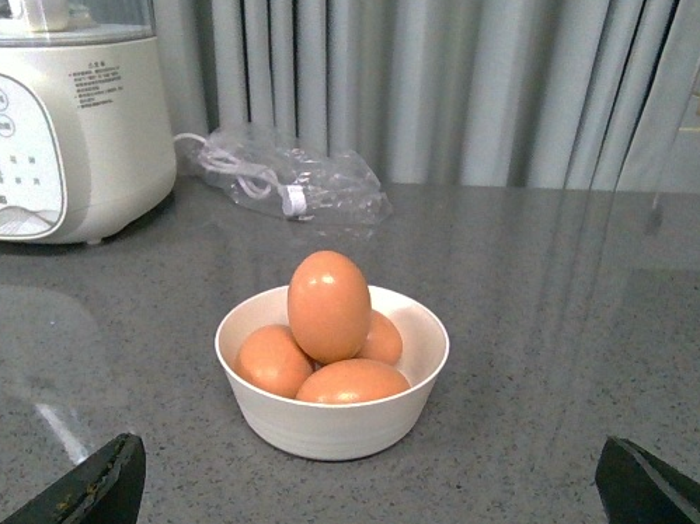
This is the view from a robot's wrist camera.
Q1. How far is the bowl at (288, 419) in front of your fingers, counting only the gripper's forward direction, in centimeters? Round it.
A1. 12 cm

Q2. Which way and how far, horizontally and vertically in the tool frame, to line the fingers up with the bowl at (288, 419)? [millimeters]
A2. Left: 21 mm, down: 91 mm

